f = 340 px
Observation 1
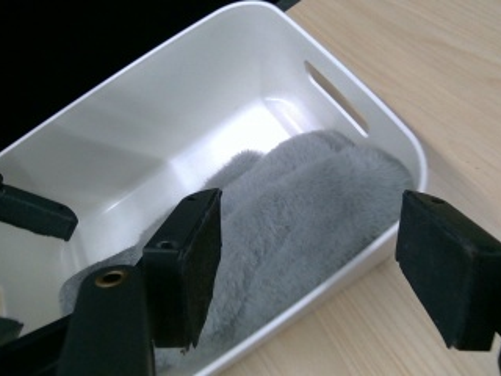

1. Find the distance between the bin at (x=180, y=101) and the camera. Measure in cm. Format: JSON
{"estimate_cm": 28.6}
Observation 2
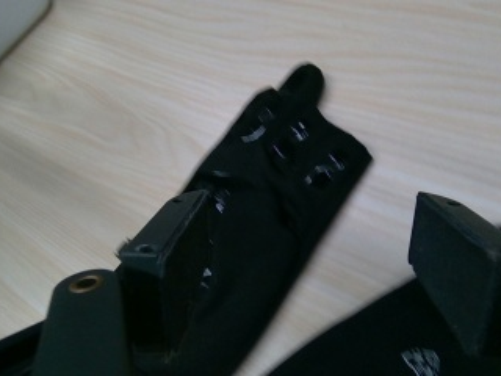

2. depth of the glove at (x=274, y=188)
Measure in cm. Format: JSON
{"estimate_cm": 20.3}
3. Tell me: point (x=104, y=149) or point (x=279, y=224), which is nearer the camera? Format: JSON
{"estimate": "point (x=279, y=224)"}
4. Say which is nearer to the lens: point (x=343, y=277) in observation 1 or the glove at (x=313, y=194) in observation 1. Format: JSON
{"estimate": "point (x=343, y=277) in observation 1"}
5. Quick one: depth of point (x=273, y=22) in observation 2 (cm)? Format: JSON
{"estimate_cm": 28.0}
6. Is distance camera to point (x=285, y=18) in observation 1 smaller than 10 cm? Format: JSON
{"estimate": false}
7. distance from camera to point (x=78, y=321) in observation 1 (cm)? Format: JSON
{"estimate_cm": 6.0}
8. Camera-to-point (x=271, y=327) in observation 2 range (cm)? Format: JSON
{"estimate_cm": 18.4}
